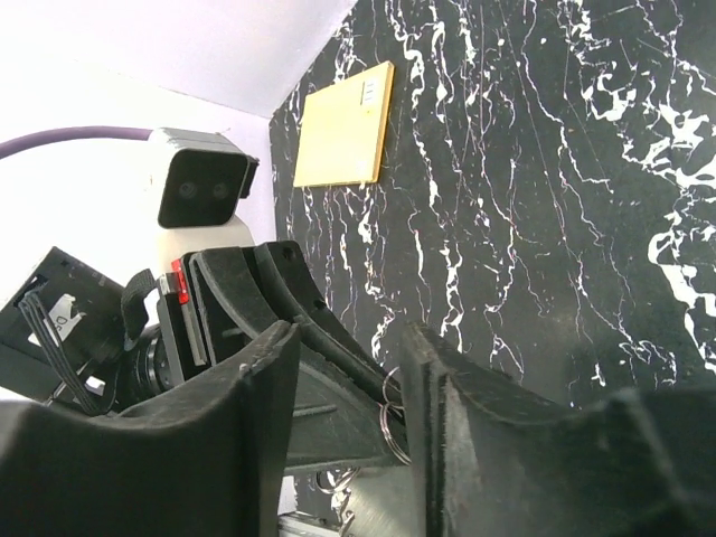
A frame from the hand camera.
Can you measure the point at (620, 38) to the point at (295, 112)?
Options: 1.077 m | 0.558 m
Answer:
0.558 m
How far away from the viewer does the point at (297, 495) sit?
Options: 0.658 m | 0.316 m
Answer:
0.658 m
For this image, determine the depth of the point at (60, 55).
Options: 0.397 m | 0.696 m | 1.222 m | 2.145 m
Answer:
0.696 m
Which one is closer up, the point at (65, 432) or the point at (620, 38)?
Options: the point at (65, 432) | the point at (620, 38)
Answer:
the point at (65, 432)
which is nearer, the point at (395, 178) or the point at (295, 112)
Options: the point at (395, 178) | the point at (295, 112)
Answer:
the point at (395, 178)
